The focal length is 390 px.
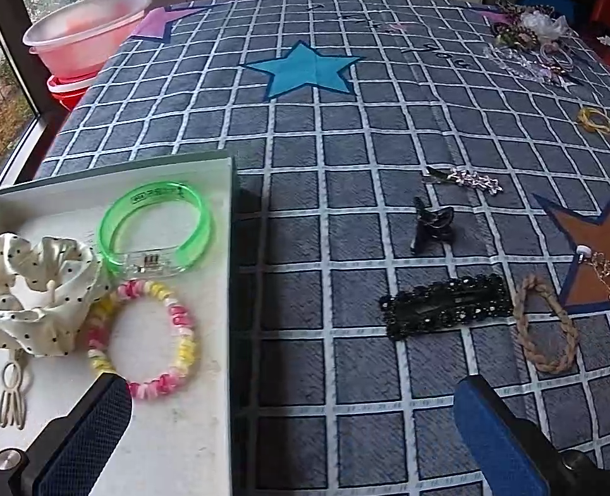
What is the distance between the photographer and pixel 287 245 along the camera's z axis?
248mm

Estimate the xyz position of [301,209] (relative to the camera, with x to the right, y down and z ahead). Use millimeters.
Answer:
(-2, -26, 265)

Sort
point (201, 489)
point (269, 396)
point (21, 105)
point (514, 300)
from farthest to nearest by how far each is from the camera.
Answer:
point (21, 105), point (514, 300), point (269, 396), point (201, 489)

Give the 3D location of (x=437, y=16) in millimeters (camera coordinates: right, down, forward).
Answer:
(203, -354, 495)

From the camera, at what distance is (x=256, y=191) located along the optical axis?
0.907ft

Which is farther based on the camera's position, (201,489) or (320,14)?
(320,14)

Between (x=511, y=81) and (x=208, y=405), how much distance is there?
446 mm

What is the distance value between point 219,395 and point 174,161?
0.158 metres

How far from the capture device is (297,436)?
0.178 m

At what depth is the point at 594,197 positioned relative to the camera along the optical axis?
0.273 meters

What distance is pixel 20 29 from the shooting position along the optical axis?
0.829 m

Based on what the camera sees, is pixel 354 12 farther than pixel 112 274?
Yes

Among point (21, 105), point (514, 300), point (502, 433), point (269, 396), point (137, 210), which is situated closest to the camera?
point (502, 433)

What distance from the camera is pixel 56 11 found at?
911 millimetres

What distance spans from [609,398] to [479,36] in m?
0.485

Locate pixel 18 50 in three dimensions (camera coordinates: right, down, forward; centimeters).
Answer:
(-89.7, -64.2, 86.9)

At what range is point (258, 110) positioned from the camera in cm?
33.3

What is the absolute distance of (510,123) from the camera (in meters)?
0.328

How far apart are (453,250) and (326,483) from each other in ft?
0.529

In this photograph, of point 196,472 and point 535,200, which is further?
point 535,200

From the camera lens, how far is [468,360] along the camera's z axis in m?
0.199

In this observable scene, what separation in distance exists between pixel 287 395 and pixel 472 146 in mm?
249

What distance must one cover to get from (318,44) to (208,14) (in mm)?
225
